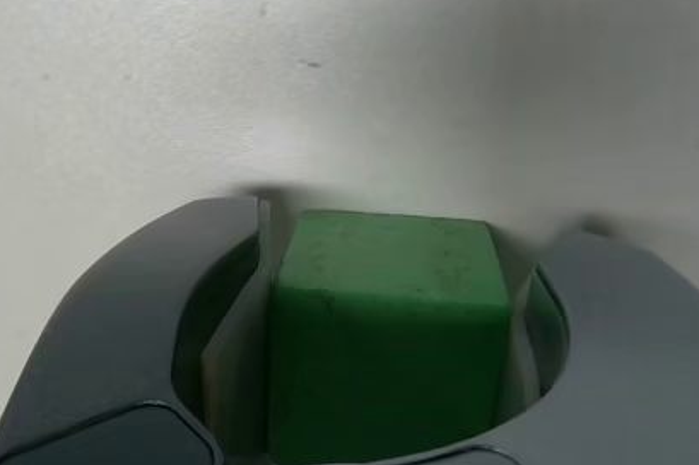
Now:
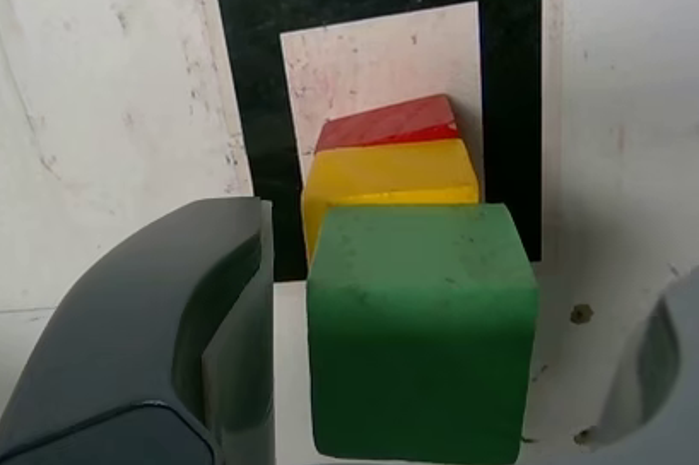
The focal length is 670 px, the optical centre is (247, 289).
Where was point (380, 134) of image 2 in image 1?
moved
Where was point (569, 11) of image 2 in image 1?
out of view
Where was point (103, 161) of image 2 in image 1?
out of view
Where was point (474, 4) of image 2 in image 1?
out of view
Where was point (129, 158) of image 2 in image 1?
out of view
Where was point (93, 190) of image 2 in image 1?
out of view
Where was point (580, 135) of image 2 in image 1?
out of view
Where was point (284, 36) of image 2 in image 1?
out of view
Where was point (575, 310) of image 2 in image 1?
out of view
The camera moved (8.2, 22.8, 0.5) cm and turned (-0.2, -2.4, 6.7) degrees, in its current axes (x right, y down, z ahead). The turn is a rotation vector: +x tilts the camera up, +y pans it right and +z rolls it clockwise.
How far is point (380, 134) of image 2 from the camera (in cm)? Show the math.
In image 1: it moved, so can't triangulate
Depth by eye ≈ 18.8 cm
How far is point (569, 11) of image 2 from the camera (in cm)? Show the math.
In image 1: out of view, so can't triangulate
Depth by eye ≈ 19.4 cm
